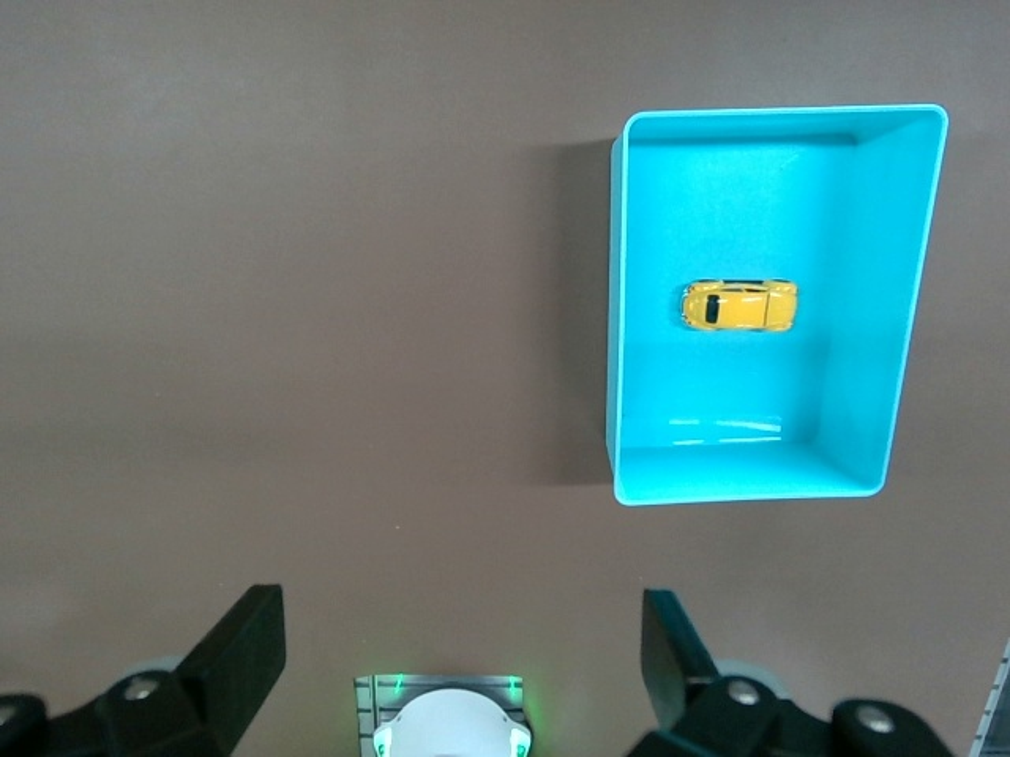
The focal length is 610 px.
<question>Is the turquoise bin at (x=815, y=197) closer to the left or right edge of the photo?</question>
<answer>right</answer>
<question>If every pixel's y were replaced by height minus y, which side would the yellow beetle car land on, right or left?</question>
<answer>right</answer>
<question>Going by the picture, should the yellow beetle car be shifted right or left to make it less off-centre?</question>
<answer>left</answer>
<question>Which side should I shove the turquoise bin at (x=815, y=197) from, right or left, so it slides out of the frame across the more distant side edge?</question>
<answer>right</answer>
